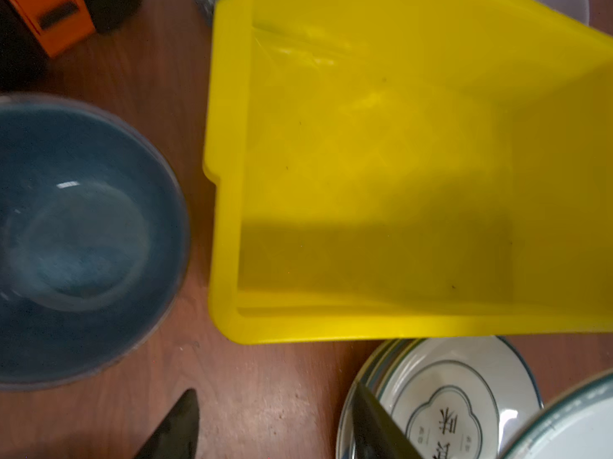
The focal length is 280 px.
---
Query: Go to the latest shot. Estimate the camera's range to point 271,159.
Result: 242 mm.
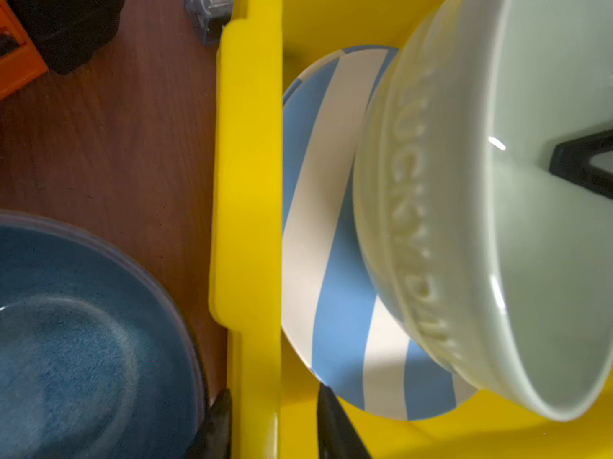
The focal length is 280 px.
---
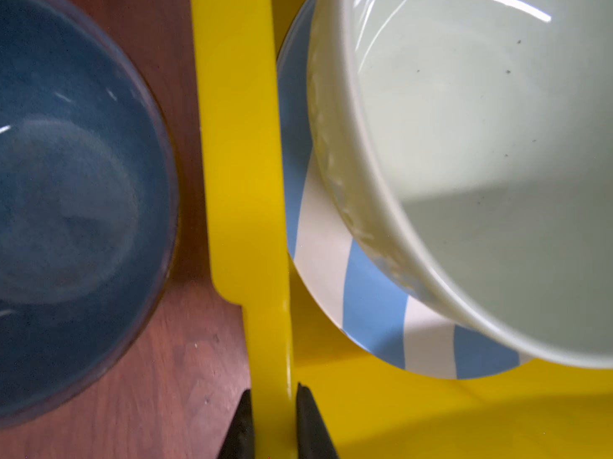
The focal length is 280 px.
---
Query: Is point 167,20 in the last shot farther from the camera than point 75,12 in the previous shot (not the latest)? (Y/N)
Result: Y.
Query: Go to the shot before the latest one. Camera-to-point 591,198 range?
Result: 160 mm.
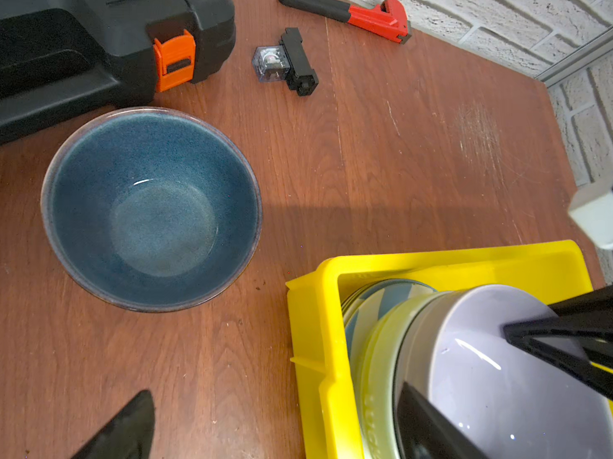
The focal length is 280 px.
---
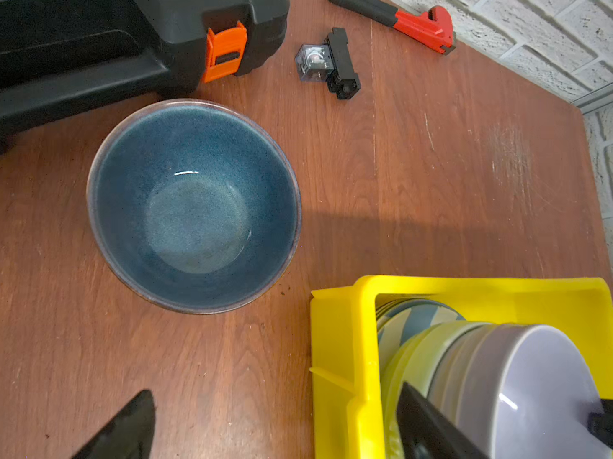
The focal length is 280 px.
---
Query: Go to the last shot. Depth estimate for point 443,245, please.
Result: 401 mm.
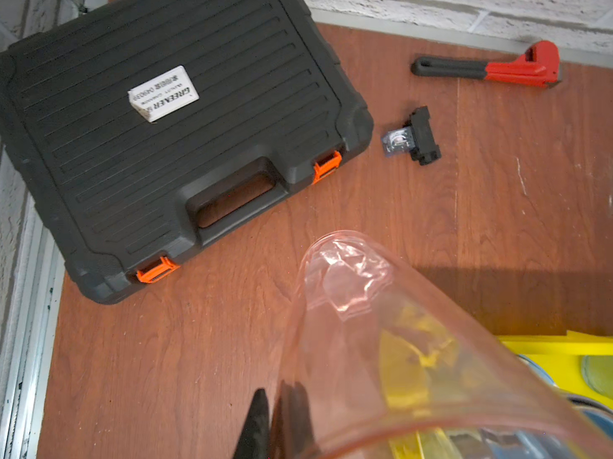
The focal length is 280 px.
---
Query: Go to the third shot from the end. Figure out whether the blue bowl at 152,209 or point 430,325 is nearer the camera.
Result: Point 430,325.
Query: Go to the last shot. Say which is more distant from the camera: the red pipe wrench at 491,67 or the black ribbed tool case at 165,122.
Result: The red pipe wrench.
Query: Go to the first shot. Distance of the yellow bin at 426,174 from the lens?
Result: 315 mm.
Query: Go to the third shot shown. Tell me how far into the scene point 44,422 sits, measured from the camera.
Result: 136 mm.
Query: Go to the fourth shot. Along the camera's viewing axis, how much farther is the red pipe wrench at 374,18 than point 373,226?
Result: 86 mm.
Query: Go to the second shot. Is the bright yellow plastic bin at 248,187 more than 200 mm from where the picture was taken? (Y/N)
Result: N.
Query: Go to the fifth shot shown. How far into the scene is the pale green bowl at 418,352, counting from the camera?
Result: 214 mm.
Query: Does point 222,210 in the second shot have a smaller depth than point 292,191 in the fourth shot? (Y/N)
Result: Y.
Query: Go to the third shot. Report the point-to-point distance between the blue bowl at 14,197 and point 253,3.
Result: 148 mm.
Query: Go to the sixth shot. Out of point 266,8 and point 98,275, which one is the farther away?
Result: Point 266,8.
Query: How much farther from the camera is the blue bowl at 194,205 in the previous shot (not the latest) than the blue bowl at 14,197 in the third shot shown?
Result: 118 mm.
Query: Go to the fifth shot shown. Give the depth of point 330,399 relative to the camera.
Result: 237 mm.
